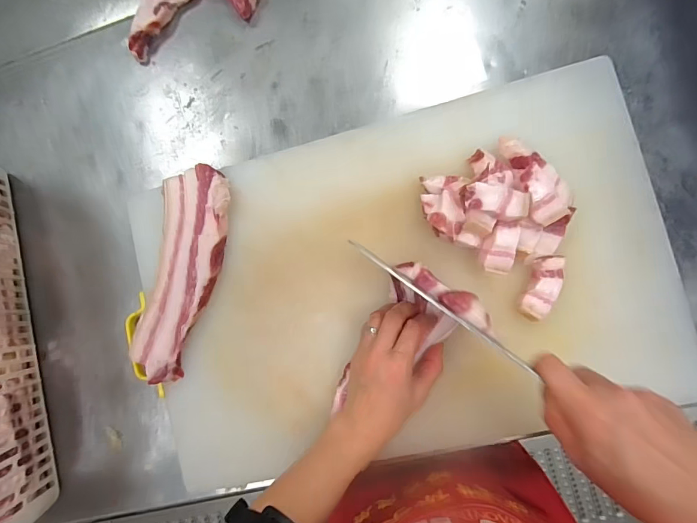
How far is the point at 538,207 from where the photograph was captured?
1.270ft

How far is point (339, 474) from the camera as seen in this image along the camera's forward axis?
1.056 ft

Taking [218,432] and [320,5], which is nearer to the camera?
[218,432]

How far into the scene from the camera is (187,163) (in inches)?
18.41

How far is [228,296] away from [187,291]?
44 millimetres

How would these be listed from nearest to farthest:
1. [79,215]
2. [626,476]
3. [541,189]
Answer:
1. [626,476]
2. [541,189]
3. [79,215]

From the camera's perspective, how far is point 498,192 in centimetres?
36.6

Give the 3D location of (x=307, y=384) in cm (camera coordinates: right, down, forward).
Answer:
(-4.6, 13.7, 42.3)

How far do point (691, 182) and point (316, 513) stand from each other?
487 mm

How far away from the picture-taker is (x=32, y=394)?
0.43 m

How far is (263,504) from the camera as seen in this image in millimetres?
305

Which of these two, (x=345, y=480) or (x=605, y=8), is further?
(x=605, y=8)

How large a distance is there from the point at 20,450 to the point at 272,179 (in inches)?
16.02

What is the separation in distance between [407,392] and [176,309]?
258 mm

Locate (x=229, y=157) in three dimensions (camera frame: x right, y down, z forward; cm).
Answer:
(-14.5, -12.4, 46.6)

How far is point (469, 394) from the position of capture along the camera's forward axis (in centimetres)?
41.7

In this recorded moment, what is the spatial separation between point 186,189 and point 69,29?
309mm

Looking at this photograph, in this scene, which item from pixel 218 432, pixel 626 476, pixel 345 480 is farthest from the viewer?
pixel 218 432

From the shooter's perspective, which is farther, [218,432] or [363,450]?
[218,432]

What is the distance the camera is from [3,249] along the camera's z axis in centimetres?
43.6

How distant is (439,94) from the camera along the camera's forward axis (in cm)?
45.4

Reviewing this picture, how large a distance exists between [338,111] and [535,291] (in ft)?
0.95

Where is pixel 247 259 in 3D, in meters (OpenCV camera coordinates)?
(-0.115, -0.002, 0.432)
